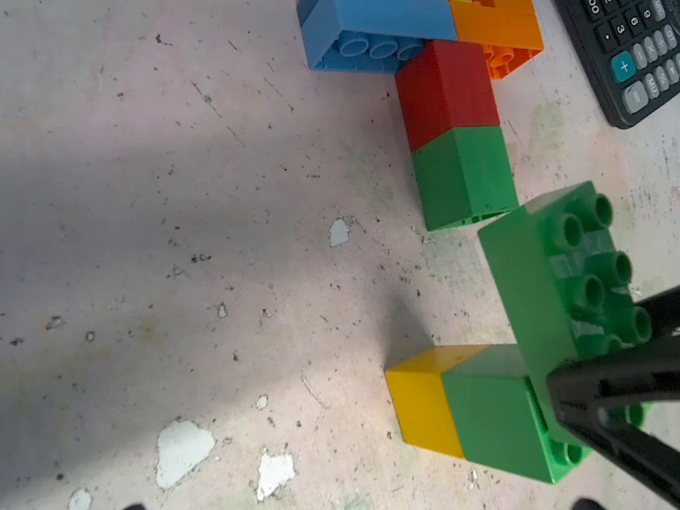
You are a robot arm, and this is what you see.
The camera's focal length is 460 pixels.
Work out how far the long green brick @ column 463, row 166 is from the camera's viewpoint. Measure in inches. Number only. 8.0
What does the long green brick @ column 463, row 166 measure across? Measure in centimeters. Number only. 4.4
